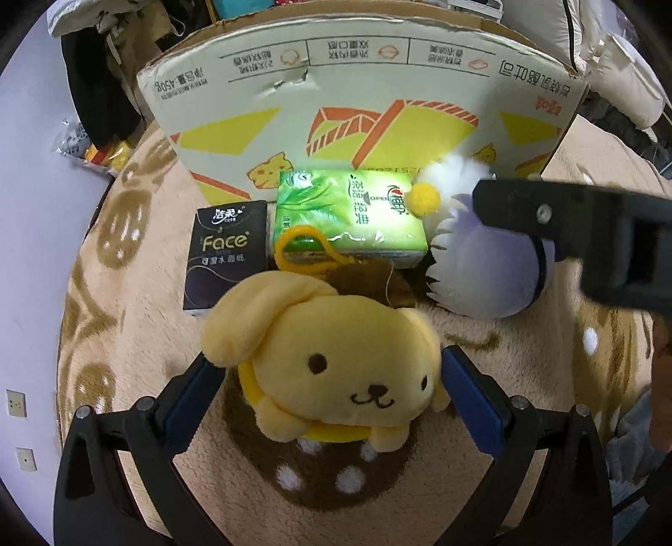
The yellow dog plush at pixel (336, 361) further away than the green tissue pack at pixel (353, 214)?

no

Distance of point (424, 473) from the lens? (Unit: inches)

~4 in

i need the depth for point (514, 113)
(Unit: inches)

~4 in

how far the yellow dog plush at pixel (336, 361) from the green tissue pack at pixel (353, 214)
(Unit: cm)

~7 cm

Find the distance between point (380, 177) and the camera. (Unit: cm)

~13 cm

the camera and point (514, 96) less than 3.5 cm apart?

no

